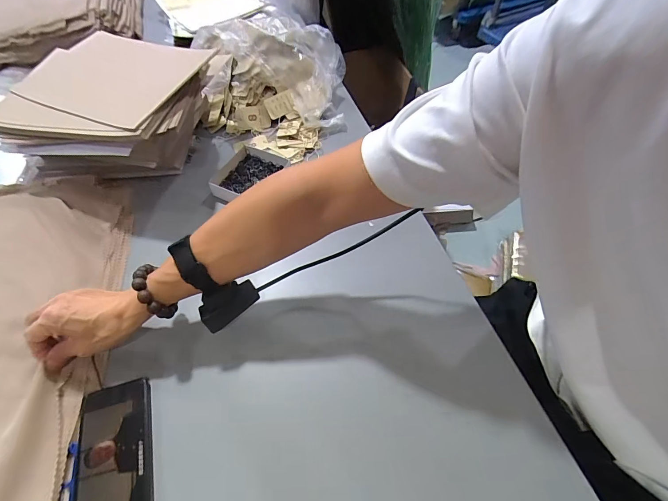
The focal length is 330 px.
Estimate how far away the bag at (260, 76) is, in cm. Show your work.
Edge pixels: (268, 7), (268, 152)
Physical span ~ 26.9 cm
Span in the image = 152 - 7 = 145 px
Distance = focal length * physical span / span in the image = 330 * 26.9 / 145 = 61.2 cm
